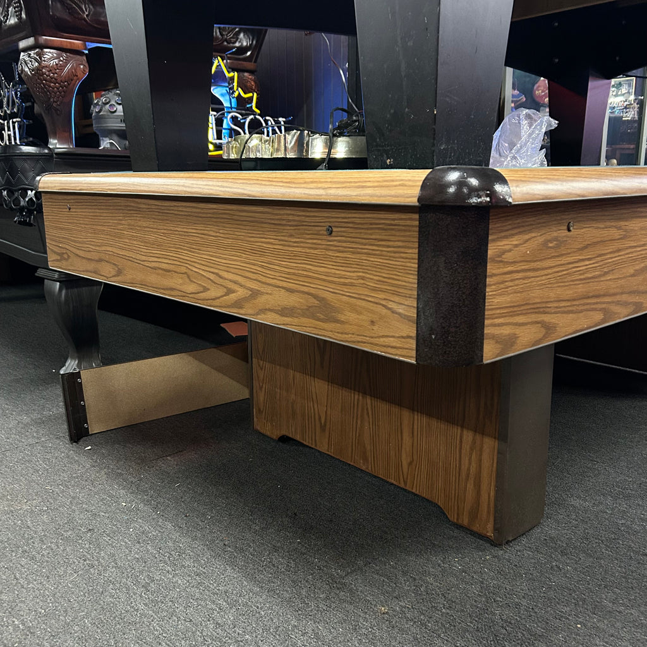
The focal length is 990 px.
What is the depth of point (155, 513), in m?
1.722
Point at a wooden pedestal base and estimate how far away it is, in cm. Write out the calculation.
Location: (416, 422)
Endpoints: (253, 368), (545, 465)
Size in pixels = √((545 - 253)² + (465 - 368)²) = 308 px
Real size ≈ 53.2 cm
Depth = focal length · real size / size in pixels = 990 · 53.2 / 308 = 171.0 cm
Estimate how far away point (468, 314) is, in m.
1.179
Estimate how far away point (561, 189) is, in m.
1.241
